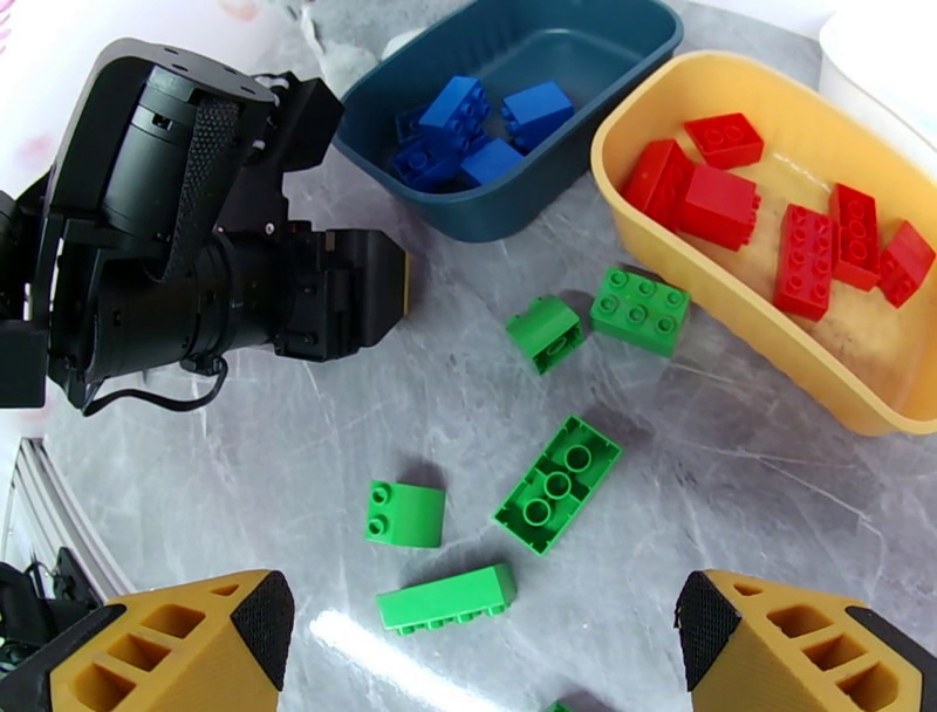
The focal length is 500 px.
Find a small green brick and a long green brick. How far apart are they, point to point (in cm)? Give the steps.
Small green brick: pixel (638, 309), depth ≈ 24.6 cm
Long green brick: pixel (567, 473), depth ≈ 23.5 cm
Offset in the image plane ≈ 9.0 cm
Depth offset = 24.6 - 23.5 = 1.1 cm
Distance = √(offset in the image plane² + depth offset²) = √(9.0² + 1.1²) = 9.1 cm
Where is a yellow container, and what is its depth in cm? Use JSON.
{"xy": [867, 362], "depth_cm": 21.6}
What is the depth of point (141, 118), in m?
0.10
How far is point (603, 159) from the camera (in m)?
0.23
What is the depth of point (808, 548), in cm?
20.0
